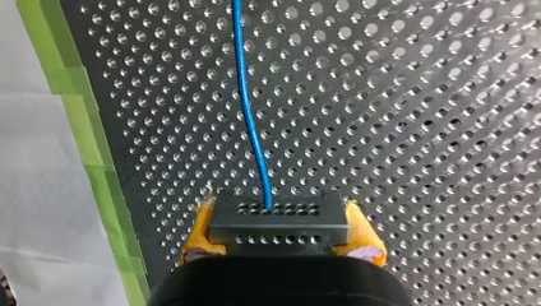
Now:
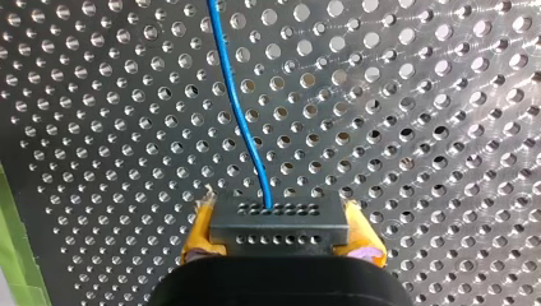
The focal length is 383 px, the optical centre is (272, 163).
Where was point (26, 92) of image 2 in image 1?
[136, 113]
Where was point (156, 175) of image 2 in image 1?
[232, 174]
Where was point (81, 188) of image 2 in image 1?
[174, 183]
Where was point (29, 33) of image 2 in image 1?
[141, 71]
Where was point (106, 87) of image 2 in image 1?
[198, 110]
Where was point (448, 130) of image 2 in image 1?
[460, 145]
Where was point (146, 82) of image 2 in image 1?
[228, 107]
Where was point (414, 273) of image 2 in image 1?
[432, 250]
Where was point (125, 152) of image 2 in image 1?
[210, 157]
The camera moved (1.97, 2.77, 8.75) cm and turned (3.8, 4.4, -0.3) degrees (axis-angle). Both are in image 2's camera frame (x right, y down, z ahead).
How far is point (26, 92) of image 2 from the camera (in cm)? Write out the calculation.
In image 1: (136, 113)
Lens distortion: small
Corrected for the turn = (136, 113) rotated by (-3.8, -4.4, 0.3) degrees = (103, 137)
Shift in x = 103 - 26 = 77 px
Pixels from centre = 103 - 272 = -169 px
Depth = (focal length * move right - pixels from centre * move ahead) / shift = (383 * 1.97 - (-169) * 8.75) / 77 = (754.51 - (-1478.75)) / 77 = 2233.26 / 77 = 29.0 cm
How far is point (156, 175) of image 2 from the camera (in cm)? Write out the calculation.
In image 1: (232, 174)
Lens distortion: small
Corrected for the turn = (232, 174) rotated by (-3.8, -4.4, 0.3) degrees = (202, 199)
Shift in x = 202 - 156 = 46 px
Pixels from centre = 202 - 272 = -70 px
Depth = (focal length * move right - pixels from centre * move ahead) / shift = (383 * 1.97 - (-70) * 8.75) / 46 = (754.51 - (-612.5)) / 46 = 1367.01 / 46 = 29.7 cm
